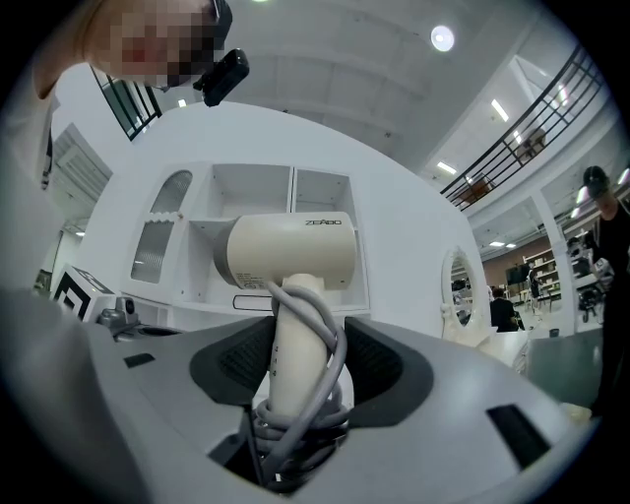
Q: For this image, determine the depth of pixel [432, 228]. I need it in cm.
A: 103.8 centimeters
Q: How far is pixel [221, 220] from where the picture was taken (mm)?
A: 506 millimeters
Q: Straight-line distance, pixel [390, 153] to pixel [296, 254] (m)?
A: 6.007 meters
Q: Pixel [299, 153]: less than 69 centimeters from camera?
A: No
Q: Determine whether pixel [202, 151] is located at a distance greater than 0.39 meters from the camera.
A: Yes
